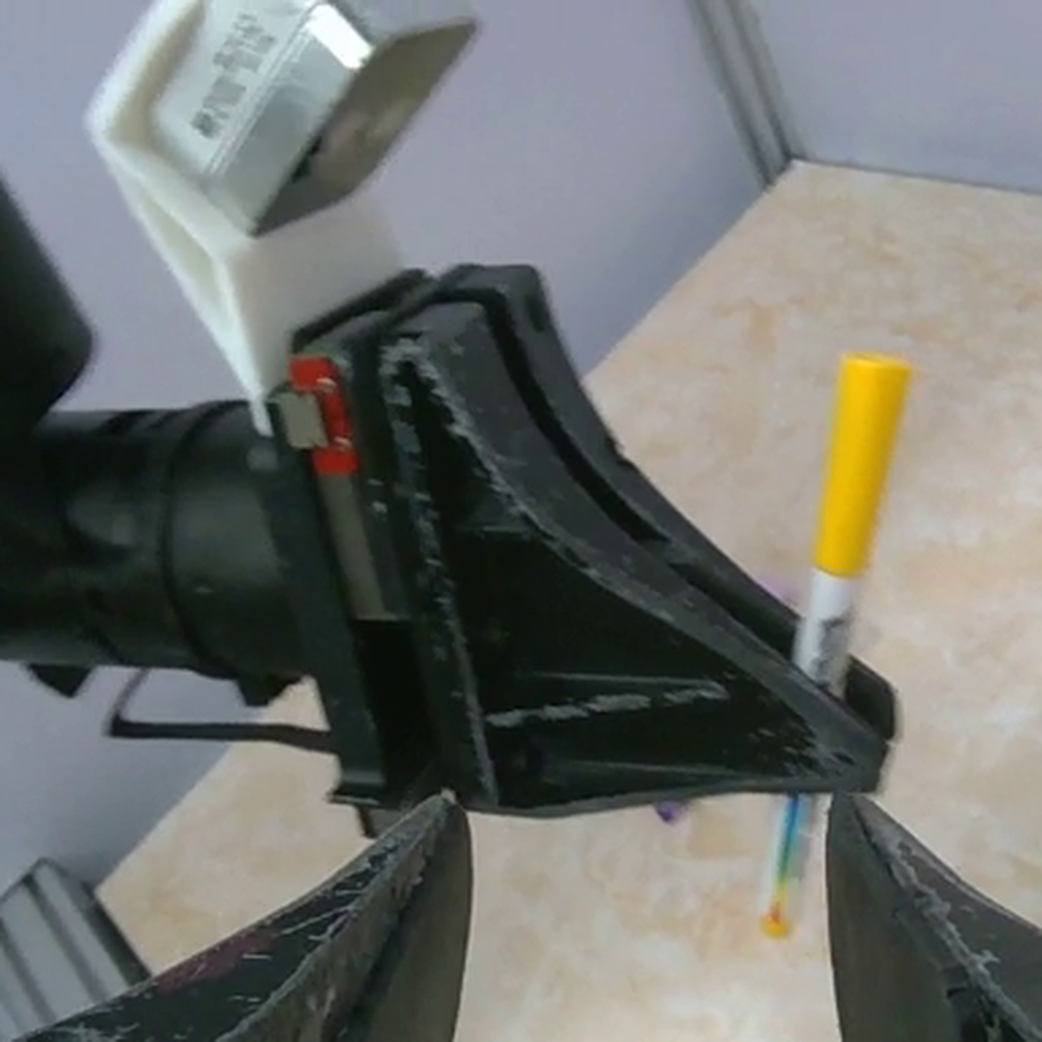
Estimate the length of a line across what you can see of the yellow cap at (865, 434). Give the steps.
Real size ~ 4.0 cm
Endpoints: (846, 574), (877, 357)
Size in pixels = sqrt((877 - 846)**2 + (574 - 357)**2) = 219 px
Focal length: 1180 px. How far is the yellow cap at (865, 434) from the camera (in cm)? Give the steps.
Depth = focal length * real size / size in pixels = 1180 * 4.0 / 219 = 21.6 cm
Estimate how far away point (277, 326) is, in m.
0.197
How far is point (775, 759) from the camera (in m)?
0.235
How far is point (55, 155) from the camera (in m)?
0.599
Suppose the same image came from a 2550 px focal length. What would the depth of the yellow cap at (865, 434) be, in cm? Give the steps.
Depth = focal length * real size / size in pixels = 2550 * 4.0 / 219 = 46.6 cm
